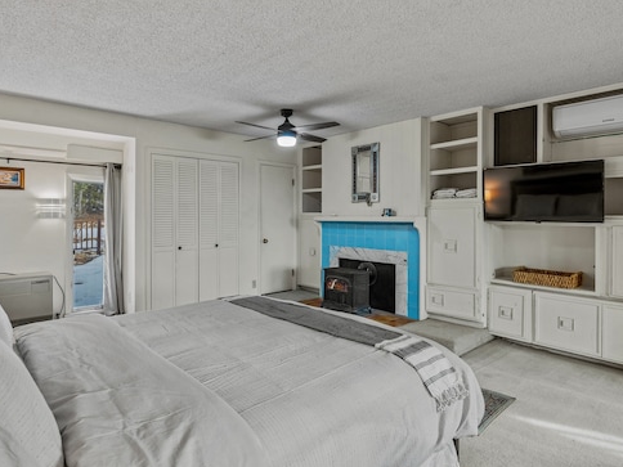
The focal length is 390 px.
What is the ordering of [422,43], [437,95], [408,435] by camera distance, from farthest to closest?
[437,95] > [422,43] > [408,435]

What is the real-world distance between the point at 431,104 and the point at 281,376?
352cm

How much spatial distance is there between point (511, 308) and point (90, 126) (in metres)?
4.93

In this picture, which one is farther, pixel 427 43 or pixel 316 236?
pixel 316 236

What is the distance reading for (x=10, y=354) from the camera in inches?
45.2

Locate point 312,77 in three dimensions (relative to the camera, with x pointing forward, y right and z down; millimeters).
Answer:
(3325, -2, -1335)

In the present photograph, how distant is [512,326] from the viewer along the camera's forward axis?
168 inches

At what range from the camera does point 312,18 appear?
2335 mm

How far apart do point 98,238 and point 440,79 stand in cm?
480

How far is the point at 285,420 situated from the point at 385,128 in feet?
14.2

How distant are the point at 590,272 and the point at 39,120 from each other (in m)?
5.78

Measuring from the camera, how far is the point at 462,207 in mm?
4553

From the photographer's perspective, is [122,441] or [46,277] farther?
[46,277]

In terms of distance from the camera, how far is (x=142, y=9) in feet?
7.06

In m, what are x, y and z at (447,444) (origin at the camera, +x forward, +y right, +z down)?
(2.00, 0.65, 1.02)

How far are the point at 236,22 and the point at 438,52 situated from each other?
1.48 metres

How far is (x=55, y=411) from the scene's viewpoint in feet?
3.99

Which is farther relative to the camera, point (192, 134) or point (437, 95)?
point (192, 134)

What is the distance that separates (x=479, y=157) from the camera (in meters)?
4.41

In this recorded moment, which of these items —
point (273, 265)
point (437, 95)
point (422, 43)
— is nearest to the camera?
point (422, 43)

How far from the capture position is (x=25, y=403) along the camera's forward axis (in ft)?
3.32

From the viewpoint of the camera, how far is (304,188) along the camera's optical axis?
21.3ft

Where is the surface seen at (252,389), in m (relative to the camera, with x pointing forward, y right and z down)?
(1.55, -0.23, 0.61)
